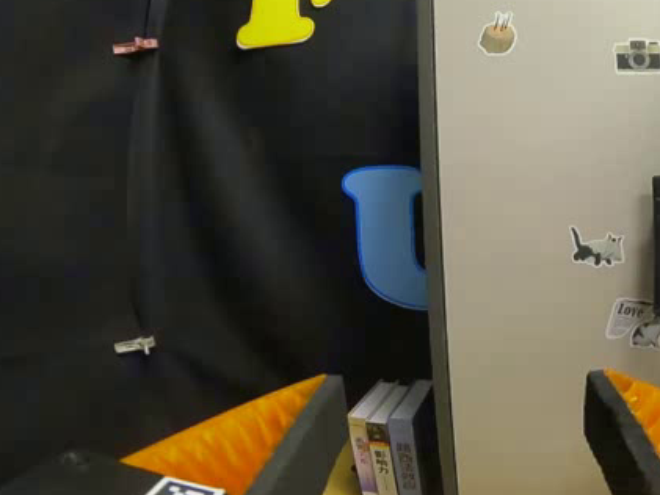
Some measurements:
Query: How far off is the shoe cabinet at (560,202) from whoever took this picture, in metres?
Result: 0.427 m
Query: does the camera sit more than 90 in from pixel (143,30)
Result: no
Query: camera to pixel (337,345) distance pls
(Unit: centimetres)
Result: 99.3 cm
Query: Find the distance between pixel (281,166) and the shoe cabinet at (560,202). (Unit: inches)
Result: 24.5 in
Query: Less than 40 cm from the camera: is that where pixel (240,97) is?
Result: no
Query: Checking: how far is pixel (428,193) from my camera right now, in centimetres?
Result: 47.7 cm
